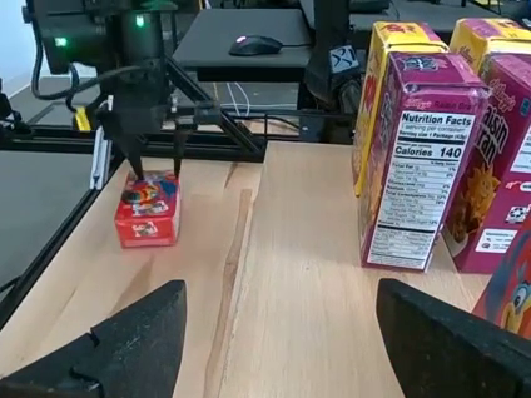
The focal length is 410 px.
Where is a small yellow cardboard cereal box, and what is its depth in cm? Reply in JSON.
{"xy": [397, 36], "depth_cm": 27.4}
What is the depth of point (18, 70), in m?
3.153
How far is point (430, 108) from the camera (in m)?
0.199
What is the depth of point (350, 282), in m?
0.264
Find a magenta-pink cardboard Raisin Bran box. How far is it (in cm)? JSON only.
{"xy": [433, 100], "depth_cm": 19.7}
